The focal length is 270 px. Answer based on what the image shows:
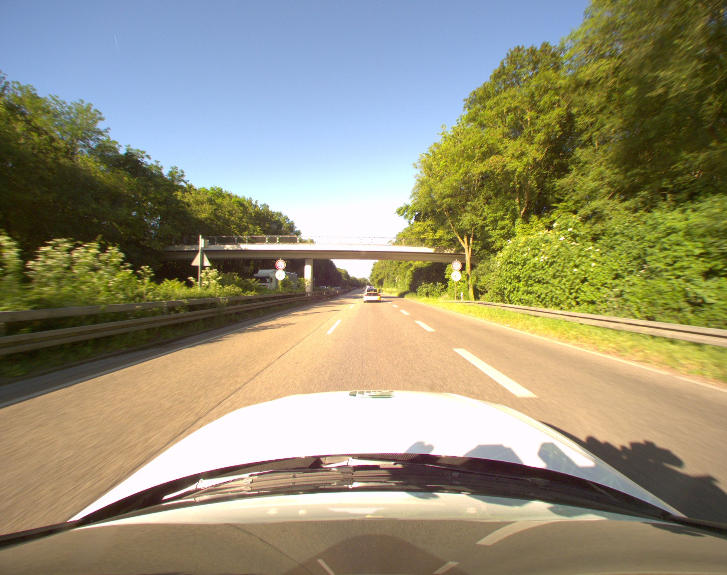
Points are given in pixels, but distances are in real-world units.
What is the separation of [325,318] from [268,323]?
2.84 meters

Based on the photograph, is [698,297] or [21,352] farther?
[698,297]

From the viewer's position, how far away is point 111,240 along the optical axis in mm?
28261

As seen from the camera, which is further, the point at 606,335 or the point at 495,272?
the point at 495,272

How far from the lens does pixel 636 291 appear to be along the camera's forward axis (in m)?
8.88

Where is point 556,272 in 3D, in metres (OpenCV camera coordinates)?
(8.21, -0.63, 11.53)

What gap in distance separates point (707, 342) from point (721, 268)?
4.24m

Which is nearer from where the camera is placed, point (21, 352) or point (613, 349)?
point (21, 352)

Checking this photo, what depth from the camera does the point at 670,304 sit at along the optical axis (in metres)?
7.83

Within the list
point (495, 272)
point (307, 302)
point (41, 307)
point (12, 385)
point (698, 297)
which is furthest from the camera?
point (307, 302)

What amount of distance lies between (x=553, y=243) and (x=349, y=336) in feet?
33.7

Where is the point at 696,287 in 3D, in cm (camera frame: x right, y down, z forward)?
(912, 1, 735)

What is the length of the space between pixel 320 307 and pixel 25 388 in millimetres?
17347

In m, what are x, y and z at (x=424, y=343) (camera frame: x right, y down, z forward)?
(1.74, 1.55, 7.71)

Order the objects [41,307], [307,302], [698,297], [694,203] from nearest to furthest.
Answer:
[41,307] → [698,297] → [694,203] → [307,302]

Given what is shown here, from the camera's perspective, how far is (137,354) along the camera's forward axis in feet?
22.1

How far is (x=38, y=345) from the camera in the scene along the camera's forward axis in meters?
5.27

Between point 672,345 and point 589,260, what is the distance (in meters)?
7.50

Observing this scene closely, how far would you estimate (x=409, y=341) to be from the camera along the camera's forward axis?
306 inches

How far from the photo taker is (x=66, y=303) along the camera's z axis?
6.14 meters

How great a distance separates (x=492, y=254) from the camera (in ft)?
64.8

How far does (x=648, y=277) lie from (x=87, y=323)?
53.2 ft

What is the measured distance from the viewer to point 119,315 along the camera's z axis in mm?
7401
